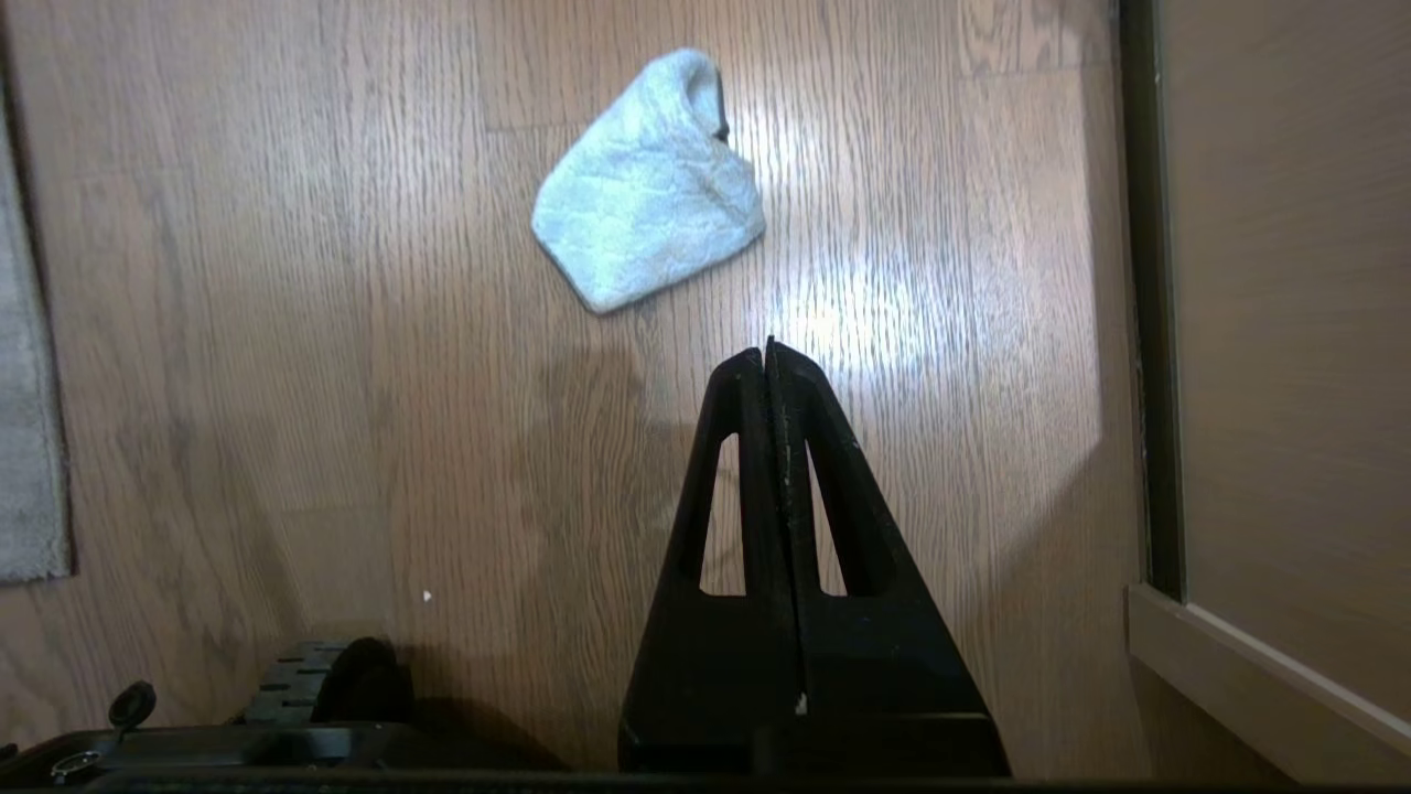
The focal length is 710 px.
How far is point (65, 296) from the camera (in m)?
0.597
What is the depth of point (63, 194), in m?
0.593
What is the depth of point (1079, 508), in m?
0.570
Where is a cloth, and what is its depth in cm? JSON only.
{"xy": [645, 210], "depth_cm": 53.2}
